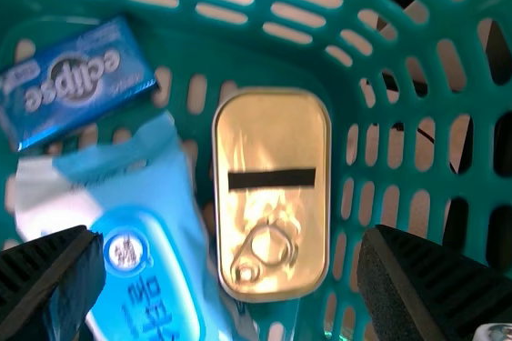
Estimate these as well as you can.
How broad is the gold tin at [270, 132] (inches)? 2.2 inches
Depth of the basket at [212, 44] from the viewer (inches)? 7.9 inches
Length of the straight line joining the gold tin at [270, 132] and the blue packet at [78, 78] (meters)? 0.097 meters
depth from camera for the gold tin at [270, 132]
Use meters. 0.166 meters
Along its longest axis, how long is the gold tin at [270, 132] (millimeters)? 102 millimeters
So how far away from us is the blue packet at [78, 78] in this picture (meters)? 0.171 meters
